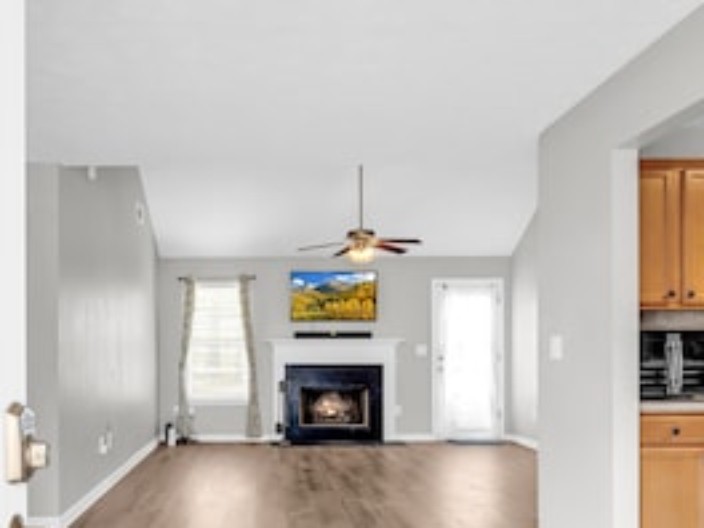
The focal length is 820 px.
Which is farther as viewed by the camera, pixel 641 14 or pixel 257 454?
pixel 257 454

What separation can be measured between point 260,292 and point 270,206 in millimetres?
1576

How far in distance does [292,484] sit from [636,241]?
395cm

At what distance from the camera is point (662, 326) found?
484 centimetres

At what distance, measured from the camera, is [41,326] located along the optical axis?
16.6ft

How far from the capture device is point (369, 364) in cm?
988

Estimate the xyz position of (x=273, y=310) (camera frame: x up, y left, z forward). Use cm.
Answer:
(-59, 99, 994)

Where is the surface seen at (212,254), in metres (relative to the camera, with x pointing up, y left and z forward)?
(0.09, 1.72, 9.82)

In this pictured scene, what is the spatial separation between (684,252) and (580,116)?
89 cm

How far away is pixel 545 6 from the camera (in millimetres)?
3280

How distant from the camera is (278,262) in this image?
9.99m

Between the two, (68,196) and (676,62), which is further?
(68,196)

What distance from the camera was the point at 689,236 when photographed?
450 cm

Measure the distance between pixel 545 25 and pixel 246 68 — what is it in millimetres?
1265

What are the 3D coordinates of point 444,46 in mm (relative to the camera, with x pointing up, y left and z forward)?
(888, -361, 3618)

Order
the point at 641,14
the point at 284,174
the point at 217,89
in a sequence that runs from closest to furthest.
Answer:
the point at 641,14 → the point at 217,89 → the point at 284,174

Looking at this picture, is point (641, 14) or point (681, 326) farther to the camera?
point (681, 326)

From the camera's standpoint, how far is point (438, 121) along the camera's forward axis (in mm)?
4656

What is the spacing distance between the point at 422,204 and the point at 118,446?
13.5 feet

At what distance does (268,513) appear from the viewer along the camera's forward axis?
18.1ft

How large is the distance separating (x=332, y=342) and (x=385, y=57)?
641 cm

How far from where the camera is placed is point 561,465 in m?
4.37

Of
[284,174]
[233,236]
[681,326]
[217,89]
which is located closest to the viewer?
[217,89]
